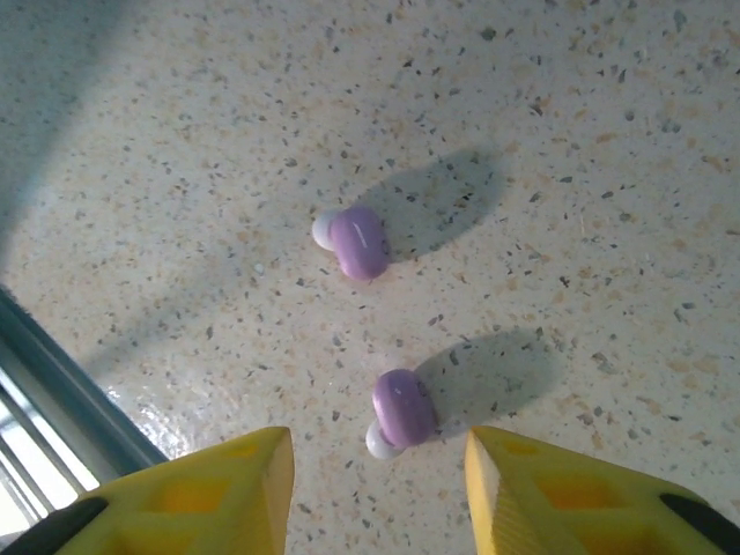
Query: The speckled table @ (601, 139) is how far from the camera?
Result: 106mm
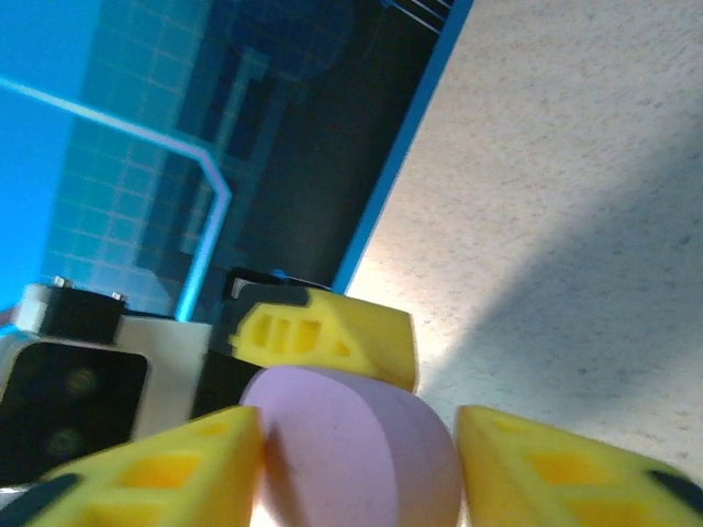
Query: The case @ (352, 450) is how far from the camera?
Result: 80mm
